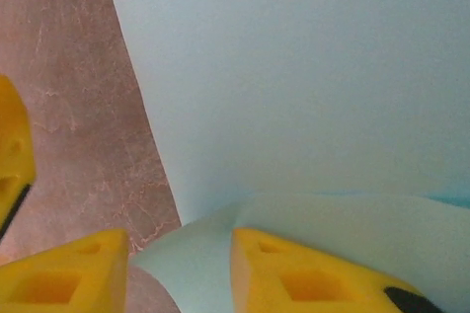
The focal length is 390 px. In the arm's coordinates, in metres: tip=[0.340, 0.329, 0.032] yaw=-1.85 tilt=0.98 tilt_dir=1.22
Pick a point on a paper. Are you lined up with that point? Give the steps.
Paper: pixel (433, 245)
Going straight down, the gripper lands at: (214, 230)
Gap right in the picture ≈ 0.044 m
Gap up in the picture ≈ 0.024 m (measured parallel to the ground, though from here the point appears below the landing spot)
Picture right, in the arm's axes = (cos(yaw), sin(yaw)) = (cos(-1.85), sin(-1.85)) = (-0.276, -0.961)
Picture up, in the arm's axes = (-sin(yaw), cos(yaw)) = (0.961, -0.276)
Move = gap right * picture right + gap up * picture up = 0.044 * (-0.276, -0.961) + 0.024 * (0.961, -0.276) = (0.011, -0.049) m
Target = tip + move = (0.340, 0.329) + (0.011, -0.049) = (0.351, 0.280) m
Length of the move = sqrt(0.011^2 + (-0.049)^2) = 0.050 m
Lined up (within 0.02 m)? 0.050 >= 0.02, so no
